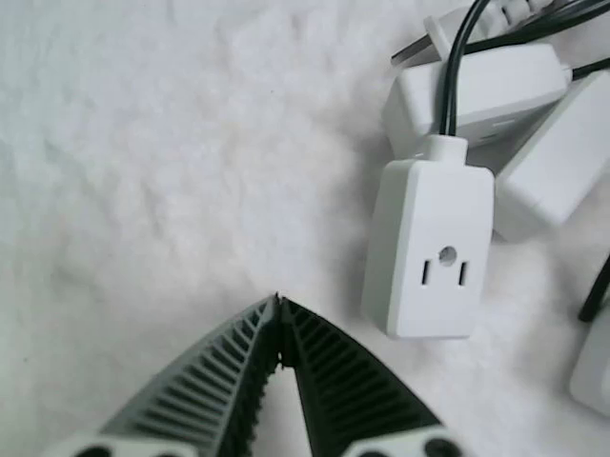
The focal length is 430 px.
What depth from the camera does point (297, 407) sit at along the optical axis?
5.47 inches

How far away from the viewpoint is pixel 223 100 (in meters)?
0.17

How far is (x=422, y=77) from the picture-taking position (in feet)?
0.41

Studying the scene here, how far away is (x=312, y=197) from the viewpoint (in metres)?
0.15

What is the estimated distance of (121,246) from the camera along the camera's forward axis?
6.41 inches

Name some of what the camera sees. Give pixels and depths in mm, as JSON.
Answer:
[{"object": "two-prong plug", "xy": [419, 46], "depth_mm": 160}]

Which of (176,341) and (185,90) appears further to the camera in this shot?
(185,90)

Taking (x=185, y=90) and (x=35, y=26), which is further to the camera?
(x=35, y=26)

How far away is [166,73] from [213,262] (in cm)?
8.3

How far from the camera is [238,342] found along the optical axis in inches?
4.23

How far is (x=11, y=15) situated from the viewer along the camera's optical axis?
0.658ft

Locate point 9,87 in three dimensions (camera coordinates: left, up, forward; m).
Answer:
(0.131, 0.063, 0.190)

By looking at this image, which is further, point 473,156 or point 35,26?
point 35,26

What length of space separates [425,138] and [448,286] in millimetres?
42

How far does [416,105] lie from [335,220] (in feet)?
0.16

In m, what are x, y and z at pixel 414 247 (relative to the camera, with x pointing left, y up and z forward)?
(-0.028, -0.004, 0.109)

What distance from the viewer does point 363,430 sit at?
82 mm

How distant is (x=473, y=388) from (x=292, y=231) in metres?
0.08
